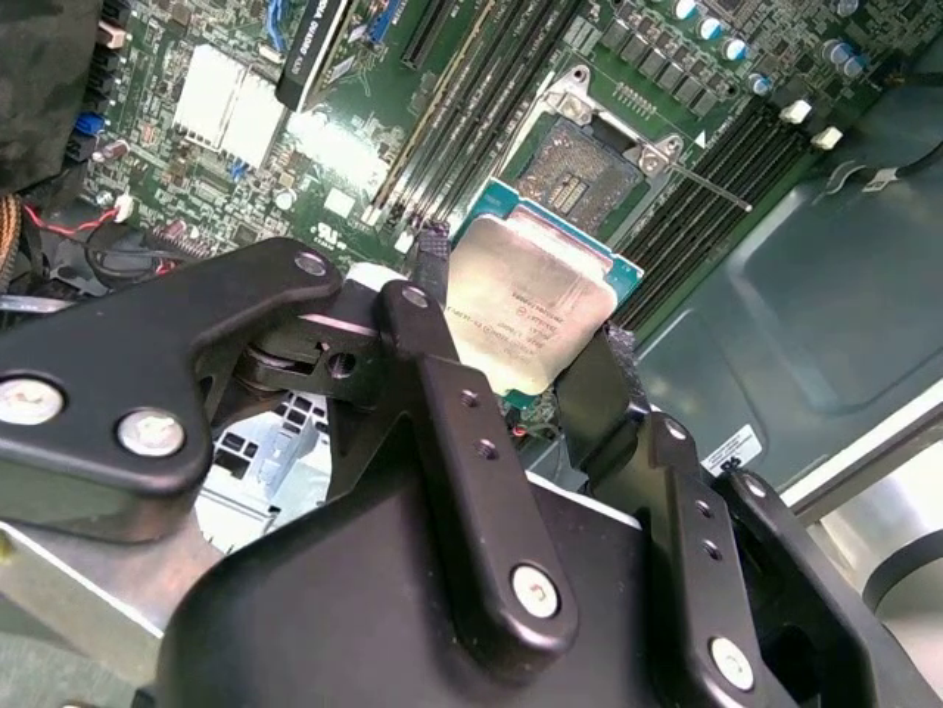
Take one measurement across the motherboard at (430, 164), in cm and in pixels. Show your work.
True span ≈ 35.9 cm
Endpoints: (92, 164), (812, 164)
Span in the image = 812 - 92 = 720 px
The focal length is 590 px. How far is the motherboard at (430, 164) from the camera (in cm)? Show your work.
Depth = focal length * true span / span in the image = 590 * 35.9 / 720 = 29.4 cm
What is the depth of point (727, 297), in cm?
29.4
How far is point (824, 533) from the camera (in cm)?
38.0
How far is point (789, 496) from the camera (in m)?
0.196
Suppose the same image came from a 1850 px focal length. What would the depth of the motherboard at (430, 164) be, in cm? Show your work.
Depth = focal length * true span / span in the image = 1850 * 35.9 / 720 = 92.2 cm
